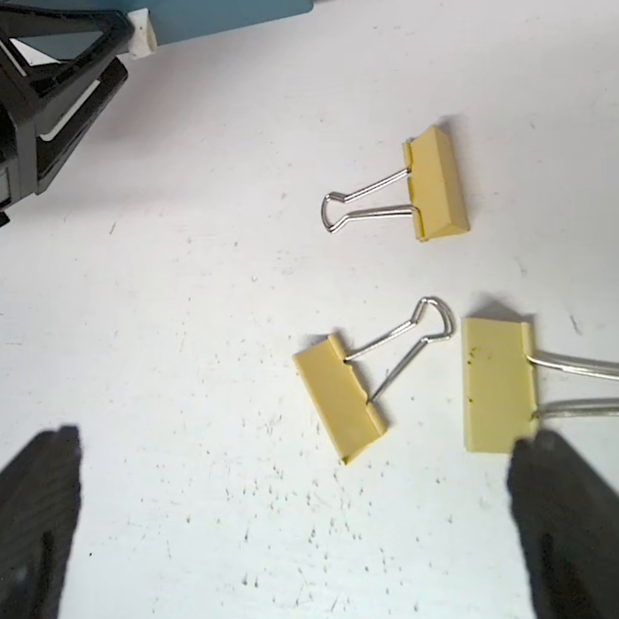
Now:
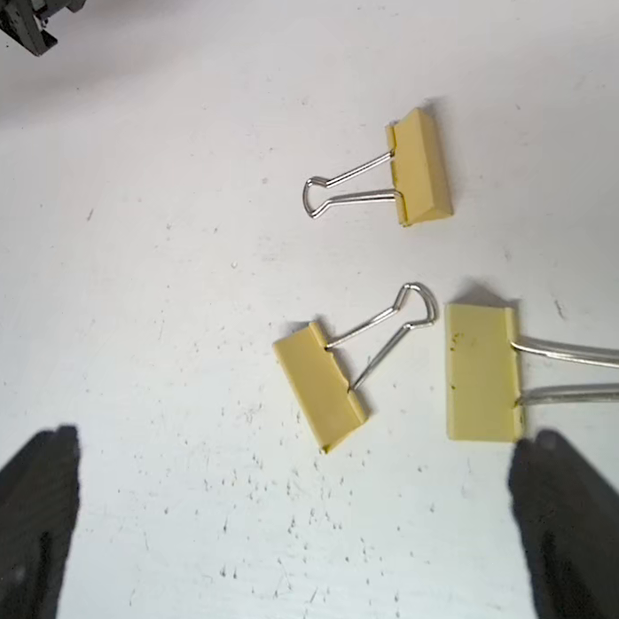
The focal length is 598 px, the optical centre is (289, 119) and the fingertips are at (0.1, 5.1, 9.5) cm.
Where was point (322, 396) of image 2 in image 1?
[342, 408]
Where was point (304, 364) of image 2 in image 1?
[323, 377]
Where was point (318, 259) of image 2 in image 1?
[337, 273]
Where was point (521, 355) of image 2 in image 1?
[538, 368]
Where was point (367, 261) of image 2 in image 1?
[385, 275]
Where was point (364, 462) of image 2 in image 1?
[383, 473]
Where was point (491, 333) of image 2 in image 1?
[508, 347]
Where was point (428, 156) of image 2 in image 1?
[445, 173]
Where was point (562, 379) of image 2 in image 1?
[579, 393]
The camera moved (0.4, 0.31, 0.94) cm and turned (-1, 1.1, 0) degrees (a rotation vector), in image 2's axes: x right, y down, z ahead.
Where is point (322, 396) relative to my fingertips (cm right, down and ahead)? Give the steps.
Match in image 1: (342, 408)
Lens distortion: small
Corrected for the turn = (342, 408) rotated by (1, -1.1, 0) degrees = (330, 395)
Parallax in x = 330 − 322 = 8 px, too small to triangulate
Depth ≈ 28.8 cm
Right of the camera ≈ 1.6 cm
Down from the camera ≈ 12.5 cm
Offset = (right, down, depth) − fingertips = (1.6, 12.5, 28.8) − (0.1, 5.1, 9.5) = (1.5, 7.4, 19.3) cm
Would closing now pinch that exact spot? no
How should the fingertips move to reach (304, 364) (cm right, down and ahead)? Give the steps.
Match in image 1: (323, 377)
Lens distortion: small
Corrected for the turn = (323, 377) rotated by (1, -1.1, 0) degrees = (311, 364)
Parallax in x = 311 − 304 = 7 px, too small to triangulate
Depth ≈ 29.6 cm
Right of the camera ≈ 0.8 cm
Down from the camera ≈ 11.4 cm
Offset = (right, down, depth) − fingertips = (0.8, 11.4, 29.6) − (0.1, 5.1, 9.5) = (0.7, 6.3, 20.1) cm
Would closing now pinch that exact spot? no
